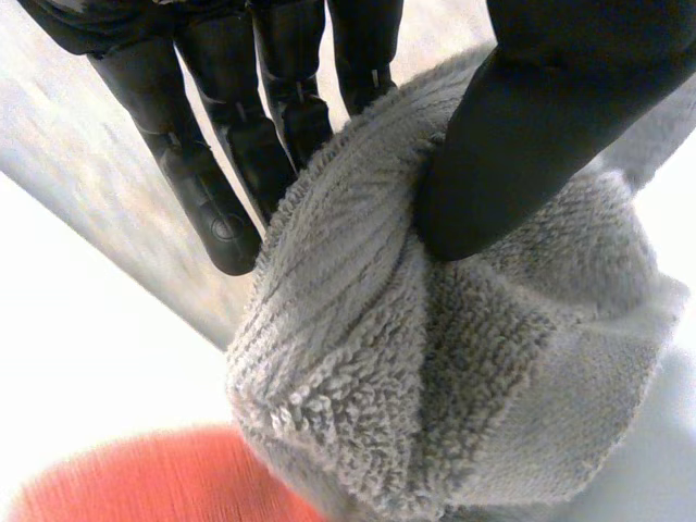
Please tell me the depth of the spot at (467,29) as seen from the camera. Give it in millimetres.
500 mm
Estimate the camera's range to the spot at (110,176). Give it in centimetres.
52.0 cm
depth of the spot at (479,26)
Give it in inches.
19.7 in
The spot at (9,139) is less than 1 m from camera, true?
Yes
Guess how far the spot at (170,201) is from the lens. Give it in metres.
0.523 m
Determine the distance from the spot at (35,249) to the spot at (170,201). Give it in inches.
6.0 in
